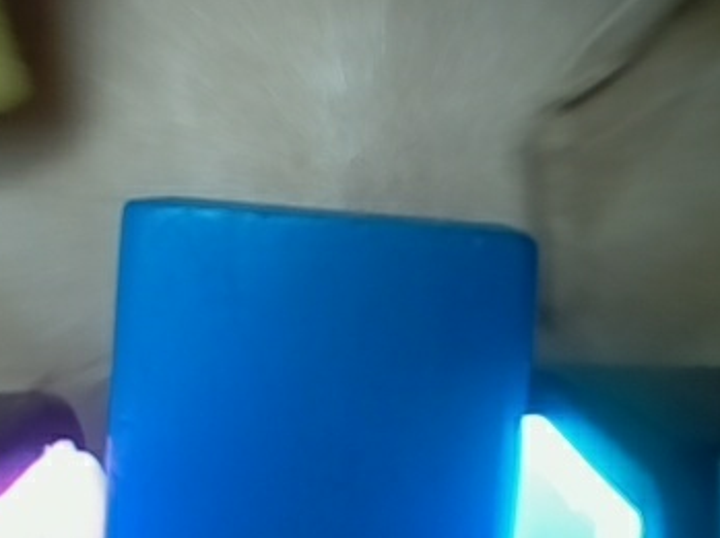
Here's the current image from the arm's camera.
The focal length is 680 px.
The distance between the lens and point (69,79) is 9.4 centimeters.
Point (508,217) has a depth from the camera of 9.7 centimeters.
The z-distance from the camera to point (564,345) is 9.7 centimeters.
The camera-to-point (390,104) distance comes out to 9.6 centimeters.
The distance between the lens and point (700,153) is 9.6 centimeters.
